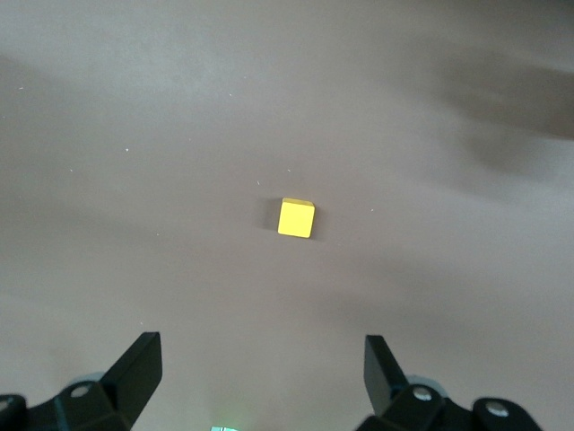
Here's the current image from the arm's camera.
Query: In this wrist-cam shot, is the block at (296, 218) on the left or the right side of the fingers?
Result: From what I can see, right.
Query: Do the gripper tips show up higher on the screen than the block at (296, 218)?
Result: No.
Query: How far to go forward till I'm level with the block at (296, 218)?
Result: Close to 0.361 m.
